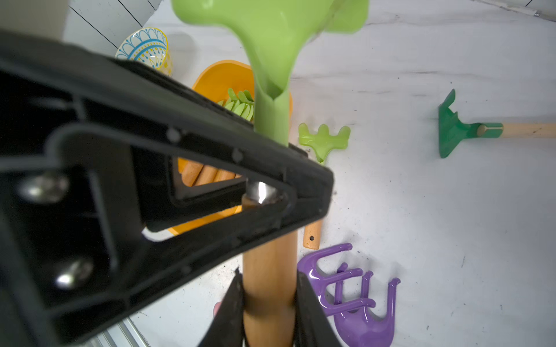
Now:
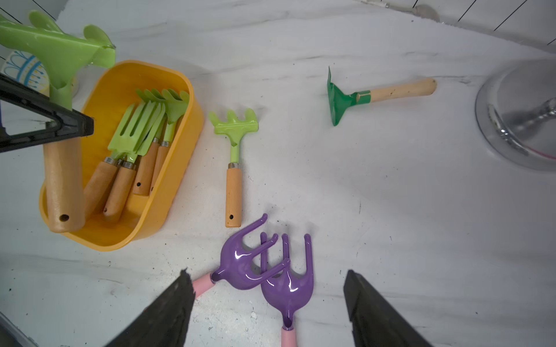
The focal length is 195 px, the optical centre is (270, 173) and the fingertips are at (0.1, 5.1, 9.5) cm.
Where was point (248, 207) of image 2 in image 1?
[326, 230]
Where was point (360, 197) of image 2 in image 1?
[466, 249]
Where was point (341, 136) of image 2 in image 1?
[450, 172]
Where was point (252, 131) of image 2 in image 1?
[340, 147]
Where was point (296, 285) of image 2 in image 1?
[372, 326]
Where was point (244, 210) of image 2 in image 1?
[322, 232]
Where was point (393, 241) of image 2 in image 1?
[505, 313]
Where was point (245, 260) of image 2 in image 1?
[318, 284]
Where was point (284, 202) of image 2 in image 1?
[368, 233]
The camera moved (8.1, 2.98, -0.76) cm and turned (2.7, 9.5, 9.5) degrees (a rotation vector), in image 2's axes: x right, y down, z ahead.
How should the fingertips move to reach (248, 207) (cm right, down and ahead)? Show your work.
In image 1: (326, 230)
Lens distortion: small
With the camera's turn undone = (326, 230) rotated by (-2.7, -9.5, -9.5) degrees = (302, 231)
Shift in x = 302 − 248 = 54 px
Pixels from centre = 302 − 270 = 32 px
Depth = (focal length × move right − pixels from centre × move ahead) / shift = (195 × 8.1 − 32 × (-0.76)) / 54 = (1579.5 − (-24.32)) / 54 = 1603.82 / 54 = 29.7 cm
Right of the camera ≈ -3.4 cm
Down from the camera ≈ 4.9 cm
From the fingertips = (right, down, depth) − fingertips = (-3.4, 4.9, 29.7) − (0.1, 5.1, 9.5) = (-3.5, -0.2, 20.2) cm
If I closed now, would that point be between the fingertips? no
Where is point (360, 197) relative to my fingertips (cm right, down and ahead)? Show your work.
In image 1: (466, 249)
Lens distortion: small
With the camera's turn undone = (466, 249) rotated by (-2.7, -9.5, -9.5) degrees = (421, 221)
Shift in x = 421 − 360 = 61 px
Pixels from centre = 421 − 270 = 151 px
Depth = (focal length × move right − pixels from centre × move ahead) / shift = (195 × 8.1 − 151 × (-0.76)) / 61 = (1579.5 − (-114.76)) / 61 = 1694.26 / 61 = 27.8 cm
Right of the camera ≈ 13.0 cm
Down from the camera ≈ 3.3 cm
From the fingertips = (right, down, depth) − fingertips = (13.0, 3.3, 27.8) − (0.1, 5.1, 9.5) = (12.9, -1.8, 18.3) cm
If I closed now, would that point be between the fingertips? no
